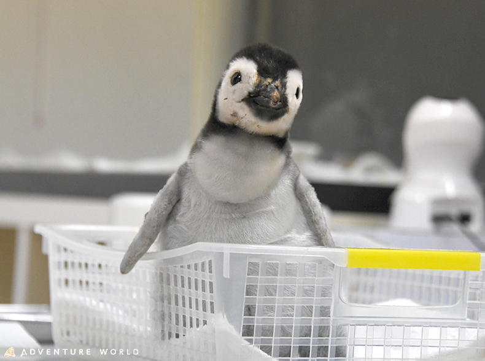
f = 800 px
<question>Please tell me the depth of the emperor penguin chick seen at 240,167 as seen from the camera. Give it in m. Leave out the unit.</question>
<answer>0.650</answer>
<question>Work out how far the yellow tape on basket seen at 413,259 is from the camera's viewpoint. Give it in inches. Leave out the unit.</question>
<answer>23.3</answer>
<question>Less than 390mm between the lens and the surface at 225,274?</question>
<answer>No.</answer>
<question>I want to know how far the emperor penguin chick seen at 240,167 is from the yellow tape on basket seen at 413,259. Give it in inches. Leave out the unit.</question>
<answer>6.2</answer>
